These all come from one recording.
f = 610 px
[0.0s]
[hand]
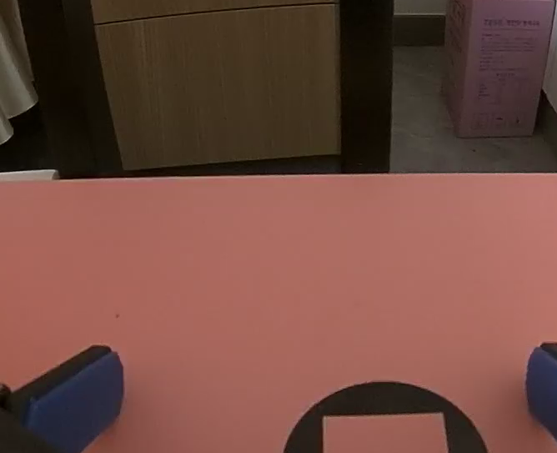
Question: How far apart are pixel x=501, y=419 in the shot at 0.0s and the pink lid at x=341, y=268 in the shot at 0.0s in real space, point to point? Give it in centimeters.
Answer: 6

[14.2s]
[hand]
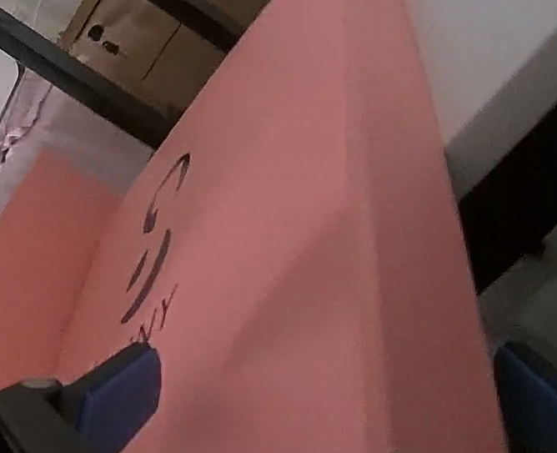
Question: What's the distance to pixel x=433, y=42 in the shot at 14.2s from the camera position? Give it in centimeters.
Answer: 23

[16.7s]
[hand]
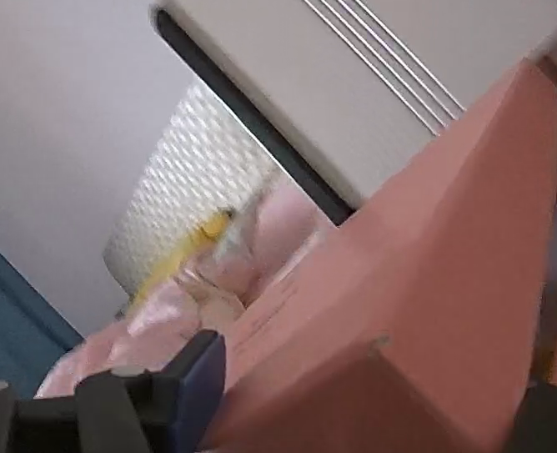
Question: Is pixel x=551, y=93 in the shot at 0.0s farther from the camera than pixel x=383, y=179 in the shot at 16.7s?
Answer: yep

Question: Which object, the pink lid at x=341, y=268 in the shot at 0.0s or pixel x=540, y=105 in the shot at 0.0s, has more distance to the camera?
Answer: pixel x=540, y=105 in the shot at 0.0s

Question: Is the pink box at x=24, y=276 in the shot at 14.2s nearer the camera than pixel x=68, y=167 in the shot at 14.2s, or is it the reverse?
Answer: pink box at x=24, y=276 in the shot at 14.2s

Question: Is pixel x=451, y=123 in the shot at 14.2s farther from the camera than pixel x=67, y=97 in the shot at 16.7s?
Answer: nope

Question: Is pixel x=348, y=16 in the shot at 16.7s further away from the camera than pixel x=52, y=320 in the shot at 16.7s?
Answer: nope

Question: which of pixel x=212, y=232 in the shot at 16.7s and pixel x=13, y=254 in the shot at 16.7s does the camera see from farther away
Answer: pixel x=13, y=254 in the shot at 16.7s

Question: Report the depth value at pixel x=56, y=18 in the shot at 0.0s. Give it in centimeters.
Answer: 24

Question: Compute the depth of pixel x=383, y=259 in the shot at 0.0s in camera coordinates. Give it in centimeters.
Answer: 18

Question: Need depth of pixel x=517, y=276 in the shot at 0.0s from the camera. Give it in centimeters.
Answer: 17

